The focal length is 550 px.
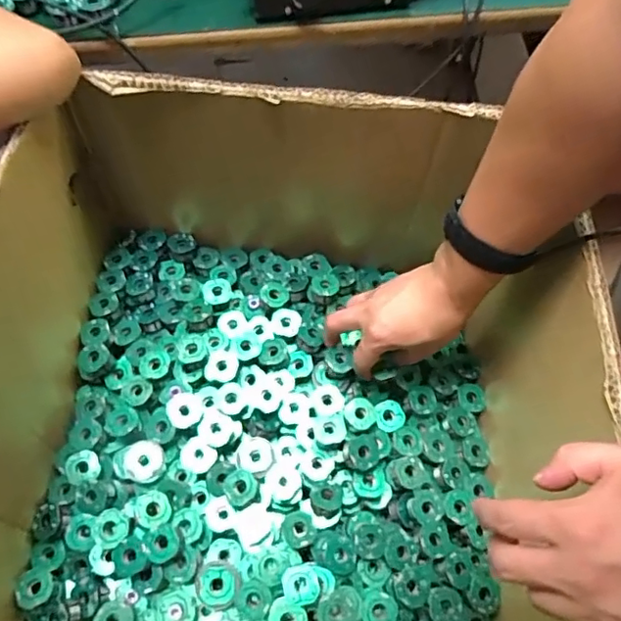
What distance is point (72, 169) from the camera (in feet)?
1.742

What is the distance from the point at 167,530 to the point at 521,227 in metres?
0.385

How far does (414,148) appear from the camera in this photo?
0.501 metres

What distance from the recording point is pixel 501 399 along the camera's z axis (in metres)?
0.550

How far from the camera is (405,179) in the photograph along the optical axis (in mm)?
538

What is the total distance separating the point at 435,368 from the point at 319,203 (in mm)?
220

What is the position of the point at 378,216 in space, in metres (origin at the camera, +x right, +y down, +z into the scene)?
(0.073, -0.101, 0.589)

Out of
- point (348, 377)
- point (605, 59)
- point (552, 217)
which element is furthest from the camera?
point (348, 377)

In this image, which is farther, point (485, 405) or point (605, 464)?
point (485, 405)

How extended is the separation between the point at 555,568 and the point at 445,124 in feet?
1.134

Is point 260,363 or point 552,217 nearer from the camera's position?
point 552,217

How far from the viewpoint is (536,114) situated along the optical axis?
0.326 metres

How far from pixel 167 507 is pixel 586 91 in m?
0.453

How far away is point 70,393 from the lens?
0.572 metres

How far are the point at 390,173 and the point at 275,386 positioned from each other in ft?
0.804

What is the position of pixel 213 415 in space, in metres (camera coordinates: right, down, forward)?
(-0.098, 0.106, 0.549)

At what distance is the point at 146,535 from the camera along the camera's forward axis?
1.593ft

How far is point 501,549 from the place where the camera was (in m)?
0.329

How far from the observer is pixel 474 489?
21.38 inches

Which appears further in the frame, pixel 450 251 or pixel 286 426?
pixel 286 426

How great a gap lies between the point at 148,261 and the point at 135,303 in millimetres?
50

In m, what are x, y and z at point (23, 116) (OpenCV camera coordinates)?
(-0.225, -0.152, 0.428)

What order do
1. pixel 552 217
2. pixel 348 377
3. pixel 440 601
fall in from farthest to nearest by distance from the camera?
pixel 348 377, pixel 440 601, pixel 552 217
